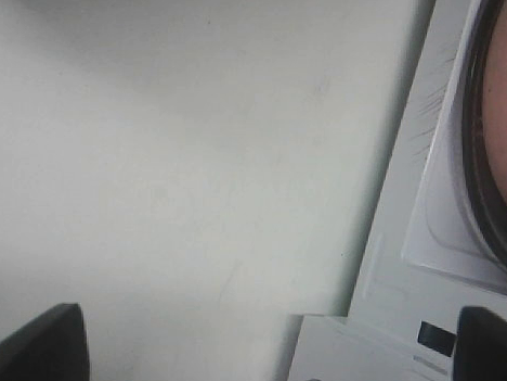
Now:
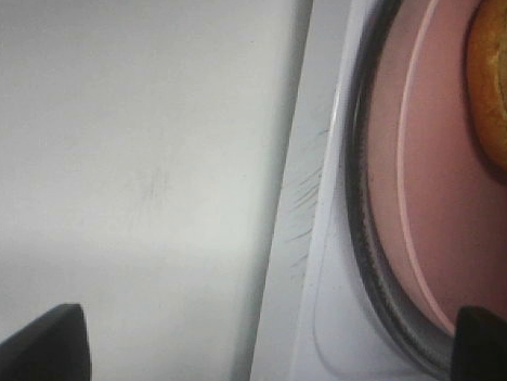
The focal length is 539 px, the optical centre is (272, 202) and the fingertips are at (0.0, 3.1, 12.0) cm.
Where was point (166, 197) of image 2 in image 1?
[327, 95]
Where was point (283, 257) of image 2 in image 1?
[406, 149]
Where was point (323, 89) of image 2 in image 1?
[452, 29]
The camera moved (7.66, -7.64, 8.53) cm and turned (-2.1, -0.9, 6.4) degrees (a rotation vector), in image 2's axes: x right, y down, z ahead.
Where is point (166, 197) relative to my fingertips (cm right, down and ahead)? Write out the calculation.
In image 1: (327, 95)
Lens distortion: small
With the camera's turn undone = (327, 95) rotated by (2.1, 0.9, -6.4) degrees = (323, 68)
Parallax in x = 323 − 166 = 157 px
Pixels from centre = 323 − 272 = 51 px
Depth = (focal length × move right − pixels from centre × move ahead) / parallax = (539 × 7.66 − 51 × 8.53) / 157 = (4128.74 − 435.03) / 157 = 3693.71 / 157 = 23.5 cm
Right of the camera = (x − centre x) × depth / focal length = (166 − 272) × 23.5 / 539 = -4.6 cm
Down from the camera = (y − centre y) × depth / focal length = (197 − 202) × 23.5 / 539 = -0.2 cm
From the fingertips = (right, down, depth) − fingertips = (-4.6, -0.2, 23.5) − (0.0, 3.1, 12.0) = (-4.6, -3.3, 11.5) cm
If I closed now, would that point be between the fingertips? no
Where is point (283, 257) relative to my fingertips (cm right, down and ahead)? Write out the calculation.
In image 1: (406, 149)
Lens distortion: small
With the camera's turn undone = (406, 149) rotated by (2.1, 0.9, -6.4) degrees = (408, 114)
Parallax in y = 114 − 257 = -143 px
Pixels from centre = 114 − 202 = -88 px
Depth = (focal length × move down − pixels from centre × move ahead) / parallax = (539 × (-7.64) − (-88) × 8.53) / (-143) = (-4117.96 − (-750.64)) / (-143) = -3367.32 / (-143) = 23.5 cm
Right of the camera = (x − centre x) × depth / focal length = (283 − 272) × 23.5 / 539 = 0.5 cm
Down from the camera = (y − centre y) × depth / focal length = (257 − 202) × 23.5 / 539 = 2.4 cm
From the fingertips = (right, down, depth) − fingertips = (0.5, 2.4, 23.5) − (0.0, 3.1, 12.0) = (0.5, -0.7, 11.5) cm
If I closed now, would that point be between the fingertips? no
